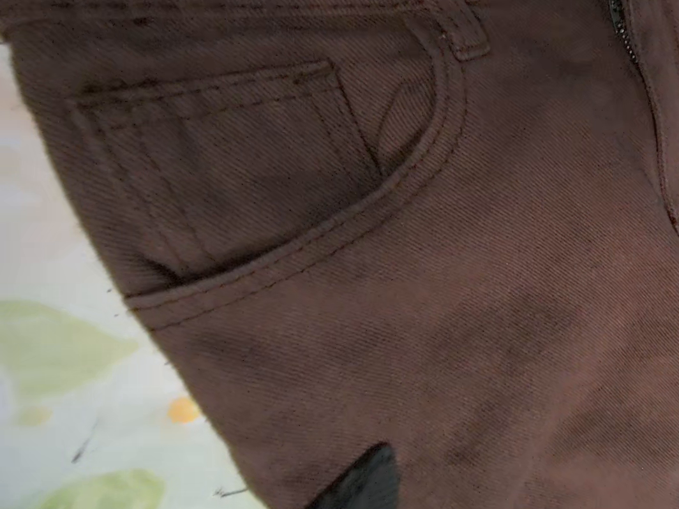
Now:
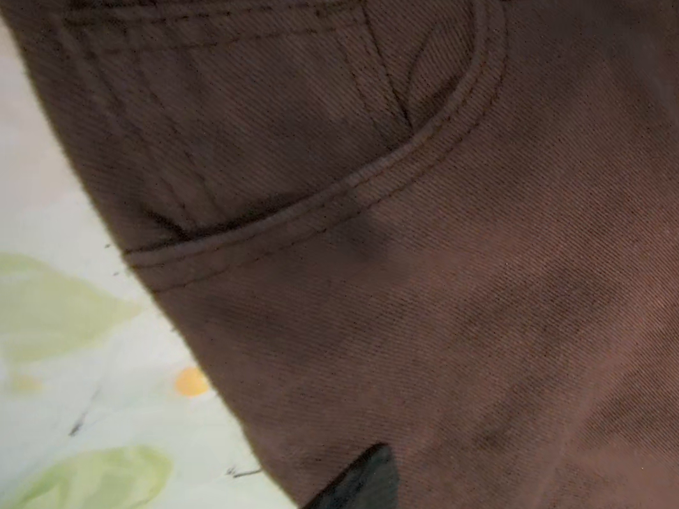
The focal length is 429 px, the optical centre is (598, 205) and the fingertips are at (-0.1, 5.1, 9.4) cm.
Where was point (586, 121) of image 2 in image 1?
[541, 162]
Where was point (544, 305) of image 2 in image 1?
[509, 329]
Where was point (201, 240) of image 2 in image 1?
[193, 284]
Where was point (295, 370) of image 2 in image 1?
[278, 395]
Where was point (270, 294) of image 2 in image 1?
[255, 328]
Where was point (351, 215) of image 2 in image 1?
[327, 255]
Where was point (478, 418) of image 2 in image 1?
[449, 435]
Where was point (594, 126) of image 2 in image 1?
[549, 166]
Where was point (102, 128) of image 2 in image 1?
[108, 192]
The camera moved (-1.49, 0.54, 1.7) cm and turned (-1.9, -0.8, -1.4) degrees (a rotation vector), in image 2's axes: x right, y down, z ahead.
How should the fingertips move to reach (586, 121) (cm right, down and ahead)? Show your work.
Match in image 1: (541, 162)
Lens distortion: small
Corrected for the turn = (541, 162) rotated by (1.9, 0.8, 1.4) degrees = (548, 146)
Parallax in x = 548 - 586 = -38 px
Pixels from centre = 548 - 598 = -50 px
Depth = (focal length * move right - pixels from centre * move ahead) / parallax = (429 * (-1.49) - (-50) * 1.7) / (-38) = (-639.21 - (-85)) / (-38) = -554.21 / (-38) = 14.6 cm
Right of the camera: about -0.4 cm
Down from the camera: about -2.7 cm
Offset = (right, down, depth) - fingertips = (-0.4, -2.7, 14.6) - (-0.1, 5.1, 9.4) = (-0.3, -7.8, 5.2) cm
Between the fingers? no
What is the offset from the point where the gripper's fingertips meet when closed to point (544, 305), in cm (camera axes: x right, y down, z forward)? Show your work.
Match in image 1: (509, 329)
Lens distortion: small
Corrected for the turn = (509, 329) rotated by (1.9, 0.8, 1.4) degrees = (513, 311)
Parallax in x = 513 - 544 = -31 px
Pixels from centre = 513 - 598 = -85 px
Depth = (focal length * move right - pixels from centre * move ahead) / parallax = (429 * (-1.49) - (-85) * 1.7) / (-31) = (-639.21 - (-144.5)) / (-31) = -494.71 / (-31) = 16.0 cm
Right of the camera: about -2.0 cm
Down from the camera: about 3.5 cm
Offset = (right, down, depth) - fingertips = (-2.0, 3.5, 16.0) - (-0.1, 5.1, 9.4) = (-1.9, -1.6, 6.6) cm
Between the fingers? no
